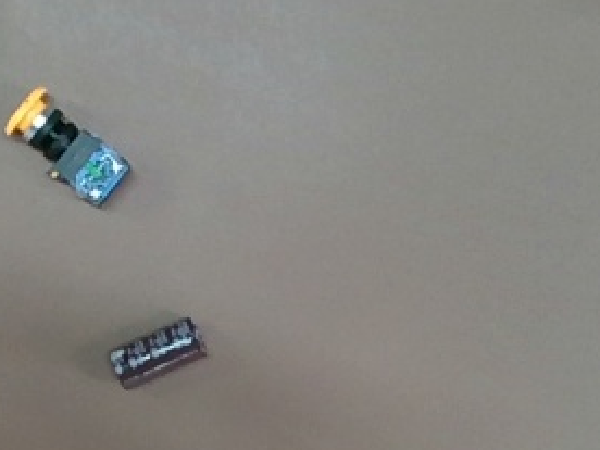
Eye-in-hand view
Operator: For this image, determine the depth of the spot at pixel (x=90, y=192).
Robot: 536 millimeters
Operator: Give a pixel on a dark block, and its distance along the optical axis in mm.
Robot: (x=161, y=353), 558 millimeters
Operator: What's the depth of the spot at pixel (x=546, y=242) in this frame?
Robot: 618 millimeters
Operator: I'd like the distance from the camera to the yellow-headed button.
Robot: 533 millimeters
